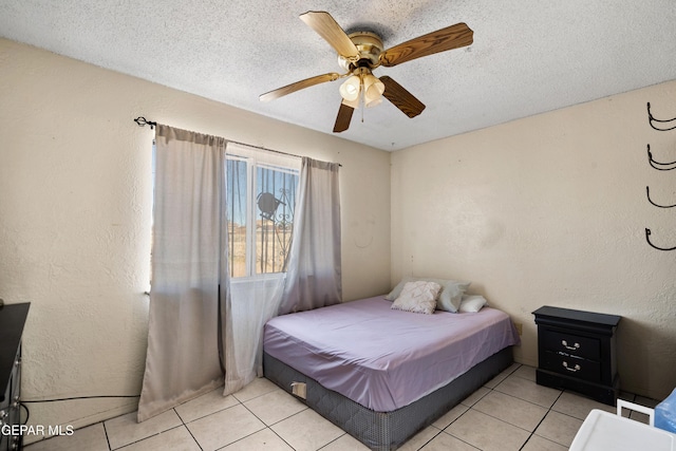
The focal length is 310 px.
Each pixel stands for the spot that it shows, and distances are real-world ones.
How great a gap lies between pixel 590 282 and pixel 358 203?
2.43 metres

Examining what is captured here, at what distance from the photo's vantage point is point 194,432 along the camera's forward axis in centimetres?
202

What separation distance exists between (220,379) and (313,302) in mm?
1103

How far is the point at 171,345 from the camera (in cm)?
235

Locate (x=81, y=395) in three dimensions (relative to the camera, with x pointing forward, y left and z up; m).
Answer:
(2.06, 1.72, -1.14)

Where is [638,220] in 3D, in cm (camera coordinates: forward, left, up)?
(249, -244, 4)

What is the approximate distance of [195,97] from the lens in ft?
8.59

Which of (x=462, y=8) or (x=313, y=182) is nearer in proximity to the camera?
(x=462, y=8)

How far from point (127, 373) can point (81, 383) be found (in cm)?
25

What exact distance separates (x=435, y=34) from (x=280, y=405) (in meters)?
2.60

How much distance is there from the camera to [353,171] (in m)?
3.88

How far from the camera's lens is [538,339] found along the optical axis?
2664mm

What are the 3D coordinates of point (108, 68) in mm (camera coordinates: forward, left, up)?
(2197, 1642, 1125)

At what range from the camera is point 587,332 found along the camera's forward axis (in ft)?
7.85

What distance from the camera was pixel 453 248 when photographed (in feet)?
11.9

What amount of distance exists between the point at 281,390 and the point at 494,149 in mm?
3165

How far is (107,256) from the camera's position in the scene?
7.18 ft

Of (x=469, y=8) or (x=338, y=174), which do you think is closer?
(x=469, y=8)

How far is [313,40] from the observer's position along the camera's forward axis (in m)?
1.86

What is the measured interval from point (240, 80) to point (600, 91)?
2913mm

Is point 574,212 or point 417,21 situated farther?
point 574,212

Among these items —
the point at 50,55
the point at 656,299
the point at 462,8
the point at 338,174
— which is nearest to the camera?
the point at 462,8

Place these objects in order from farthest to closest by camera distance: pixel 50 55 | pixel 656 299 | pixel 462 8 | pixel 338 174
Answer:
pixel 338 174, pixel 656 299, pixel 50 55, pixel 462 8
